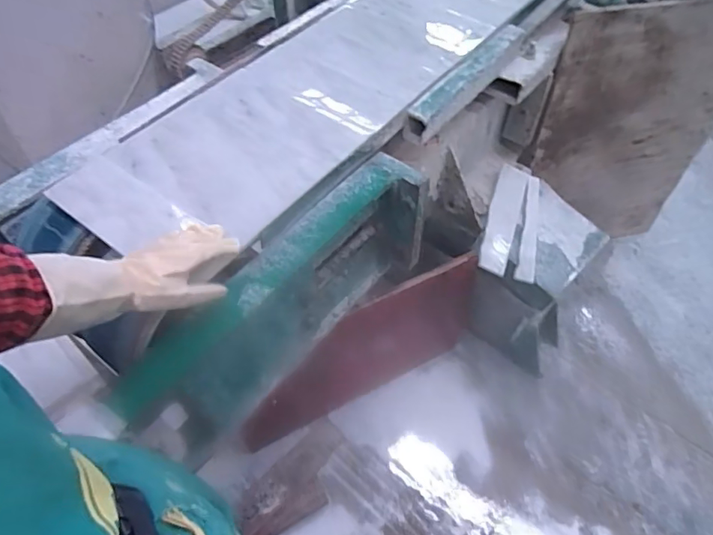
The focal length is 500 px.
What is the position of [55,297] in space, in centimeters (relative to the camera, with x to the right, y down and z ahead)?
(-26.3, 2.7, 44.1)

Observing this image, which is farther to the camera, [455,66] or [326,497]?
[326,497]

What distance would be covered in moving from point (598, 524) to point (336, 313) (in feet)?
2.62

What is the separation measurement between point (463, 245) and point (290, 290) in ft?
1.99

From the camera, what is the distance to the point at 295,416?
124.6cm

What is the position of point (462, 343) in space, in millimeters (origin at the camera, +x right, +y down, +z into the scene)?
(292, 210, 1392)

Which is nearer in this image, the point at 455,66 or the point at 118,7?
the point at 455,66

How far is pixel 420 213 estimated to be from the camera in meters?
0.86

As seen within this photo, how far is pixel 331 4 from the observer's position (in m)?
1.06

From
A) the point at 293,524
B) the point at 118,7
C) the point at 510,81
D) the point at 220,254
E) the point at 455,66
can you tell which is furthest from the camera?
the point at 118,7

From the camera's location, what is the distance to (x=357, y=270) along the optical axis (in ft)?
3.02

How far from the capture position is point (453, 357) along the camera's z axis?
1380 mm

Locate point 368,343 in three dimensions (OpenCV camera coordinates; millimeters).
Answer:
(28, 178, 1179)

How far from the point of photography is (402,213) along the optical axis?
2.793ft

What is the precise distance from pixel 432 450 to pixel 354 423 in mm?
201

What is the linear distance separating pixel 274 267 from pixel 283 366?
0.20 meters

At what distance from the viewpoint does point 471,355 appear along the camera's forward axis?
1.37 m

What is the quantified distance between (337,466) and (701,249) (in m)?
1.30

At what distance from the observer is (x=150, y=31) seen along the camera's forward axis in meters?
1.65

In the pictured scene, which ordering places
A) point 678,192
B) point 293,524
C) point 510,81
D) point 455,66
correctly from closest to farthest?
point 455,66 < point 510,81 < point 293,524 < point 678,192

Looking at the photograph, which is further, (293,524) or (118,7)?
(118,7)

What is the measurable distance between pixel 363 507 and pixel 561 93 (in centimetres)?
104.8

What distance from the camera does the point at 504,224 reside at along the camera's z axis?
1.18 meters
